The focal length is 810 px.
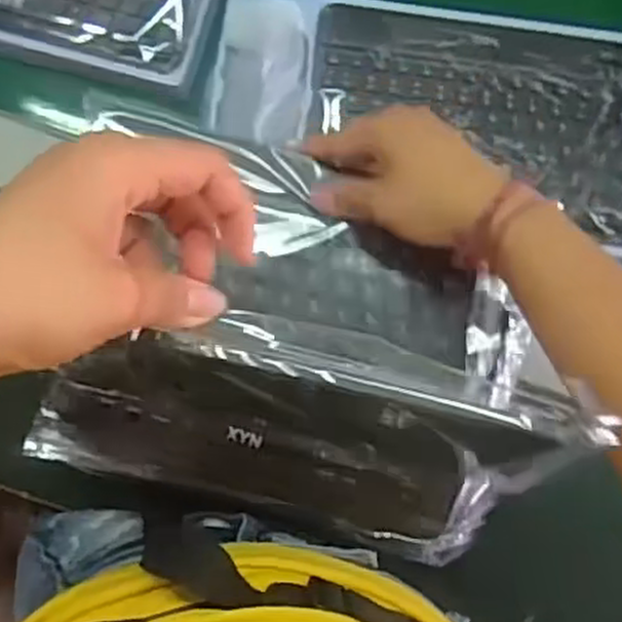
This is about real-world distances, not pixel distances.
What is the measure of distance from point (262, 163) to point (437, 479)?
215 millimetres

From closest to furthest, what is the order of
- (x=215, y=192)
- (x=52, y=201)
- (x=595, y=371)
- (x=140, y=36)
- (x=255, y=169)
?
(x=52, y=201), (x=215, y=192), (x=595, y=371), (x=255, y=169), (x=140, y=36)

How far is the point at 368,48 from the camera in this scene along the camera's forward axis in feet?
1.96

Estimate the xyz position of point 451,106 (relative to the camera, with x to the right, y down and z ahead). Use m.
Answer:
(0.102, -0.149, 0.597)

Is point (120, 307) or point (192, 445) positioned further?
point (192, 445)

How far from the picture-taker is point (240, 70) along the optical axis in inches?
23.02

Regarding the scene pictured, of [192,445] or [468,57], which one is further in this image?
[468,57]

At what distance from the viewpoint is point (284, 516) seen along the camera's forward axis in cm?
48.8

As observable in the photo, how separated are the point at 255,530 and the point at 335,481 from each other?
0.06 meters

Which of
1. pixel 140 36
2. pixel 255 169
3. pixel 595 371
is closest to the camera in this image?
pixel 595 371

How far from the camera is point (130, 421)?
1.575ft

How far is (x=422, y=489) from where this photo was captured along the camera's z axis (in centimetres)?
48.4

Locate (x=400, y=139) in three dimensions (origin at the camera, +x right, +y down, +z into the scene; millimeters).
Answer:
(48, -93, 440)

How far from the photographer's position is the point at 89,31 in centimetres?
58.7

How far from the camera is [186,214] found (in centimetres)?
30.9

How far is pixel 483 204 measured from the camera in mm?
416

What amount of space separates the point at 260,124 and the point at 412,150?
17.1 centimetres

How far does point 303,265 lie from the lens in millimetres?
475

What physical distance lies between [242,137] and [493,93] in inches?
7.37

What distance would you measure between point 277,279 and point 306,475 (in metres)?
0.12

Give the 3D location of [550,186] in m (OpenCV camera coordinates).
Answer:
(0.174, -0.091, 0.597)

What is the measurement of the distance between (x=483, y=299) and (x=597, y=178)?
0.17m
